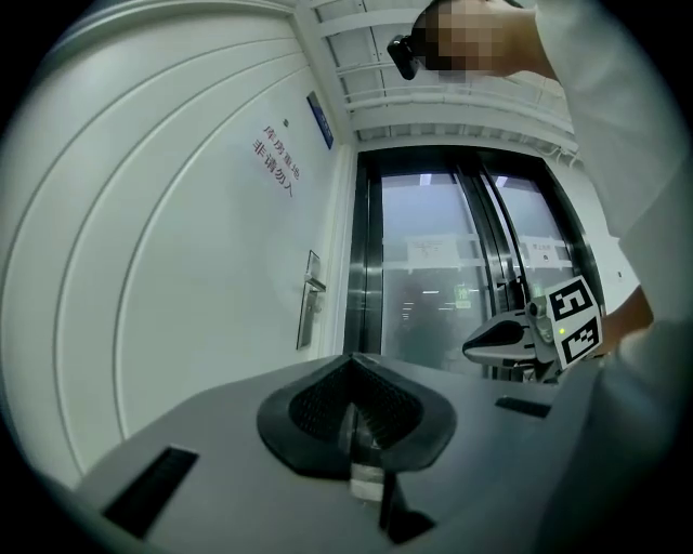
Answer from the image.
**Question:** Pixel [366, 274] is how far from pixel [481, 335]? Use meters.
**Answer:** Roughly 0.844 m.

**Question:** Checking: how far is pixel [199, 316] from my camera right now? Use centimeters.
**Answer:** Roughly 20.2 cm.

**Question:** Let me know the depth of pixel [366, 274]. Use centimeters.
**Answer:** Roughly 103.4 cm.

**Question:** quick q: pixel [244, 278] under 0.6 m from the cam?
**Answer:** Yes.

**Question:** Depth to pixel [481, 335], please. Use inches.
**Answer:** Roughly 7.9 in.

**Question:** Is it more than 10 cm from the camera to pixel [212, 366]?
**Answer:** Yes.

